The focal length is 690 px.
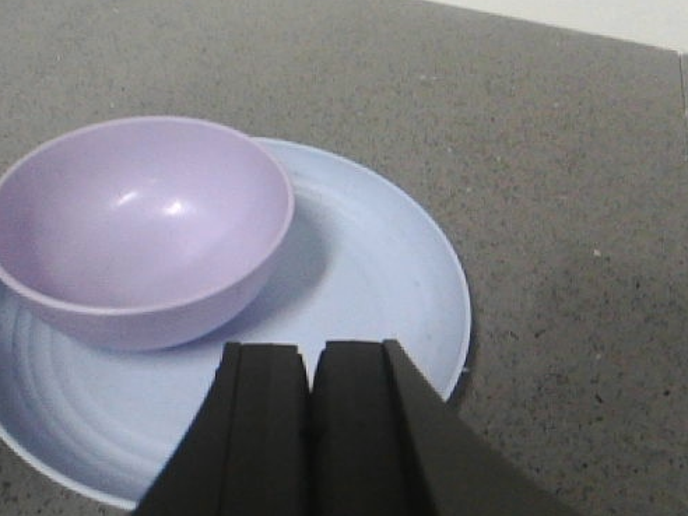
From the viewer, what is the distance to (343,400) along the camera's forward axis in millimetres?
99

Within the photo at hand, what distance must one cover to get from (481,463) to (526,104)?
465mm

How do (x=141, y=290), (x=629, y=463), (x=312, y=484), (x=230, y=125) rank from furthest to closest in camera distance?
(x=230, y=125) > (x=141, y=290) > (x=629, y=463) > (x=312, y=484)

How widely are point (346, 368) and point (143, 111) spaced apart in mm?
398

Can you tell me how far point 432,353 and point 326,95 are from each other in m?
0.248

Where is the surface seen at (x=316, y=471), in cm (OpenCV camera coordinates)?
(-0.3, 2.6, 8.5)

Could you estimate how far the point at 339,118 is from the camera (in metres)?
0.476

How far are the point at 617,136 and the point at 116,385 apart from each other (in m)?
0.372

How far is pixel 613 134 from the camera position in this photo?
490 millimetres

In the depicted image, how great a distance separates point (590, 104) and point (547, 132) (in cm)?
5.9

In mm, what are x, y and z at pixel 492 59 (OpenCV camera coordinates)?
(120, -160, 557)

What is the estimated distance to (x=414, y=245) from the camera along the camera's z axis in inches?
14.17

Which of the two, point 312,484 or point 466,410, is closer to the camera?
point 312,484

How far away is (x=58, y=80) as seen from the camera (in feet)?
1.578

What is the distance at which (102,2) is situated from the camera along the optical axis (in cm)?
57.9

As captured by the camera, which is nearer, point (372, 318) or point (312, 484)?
point (312, 484)

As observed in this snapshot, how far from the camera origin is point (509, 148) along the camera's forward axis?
46.5cm

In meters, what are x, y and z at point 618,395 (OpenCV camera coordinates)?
(0.123, 0.061, 0.327)

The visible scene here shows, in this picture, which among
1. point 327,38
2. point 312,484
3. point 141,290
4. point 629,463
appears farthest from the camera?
point 327,38

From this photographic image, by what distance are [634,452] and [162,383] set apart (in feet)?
0.659

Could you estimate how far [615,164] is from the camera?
1.519ft

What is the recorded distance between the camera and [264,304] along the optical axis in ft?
1.112

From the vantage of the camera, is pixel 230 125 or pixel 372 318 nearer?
pixel 372 318
